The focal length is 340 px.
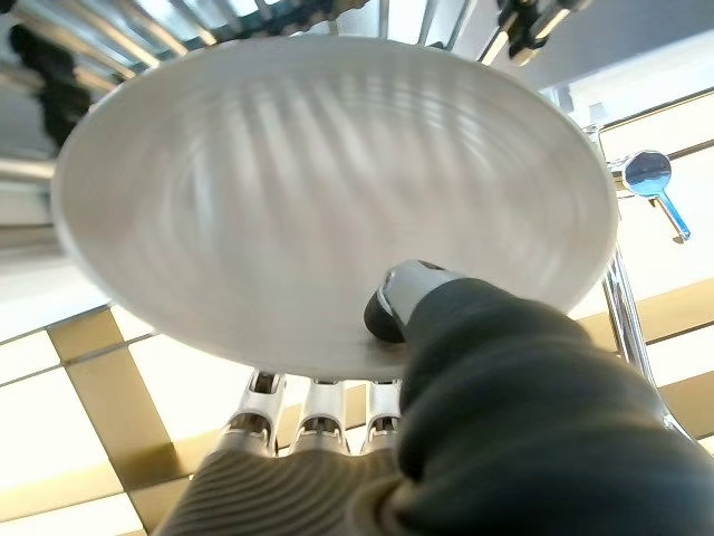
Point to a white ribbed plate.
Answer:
(335, 190)

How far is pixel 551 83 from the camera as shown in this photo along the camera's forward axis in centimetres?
31.8
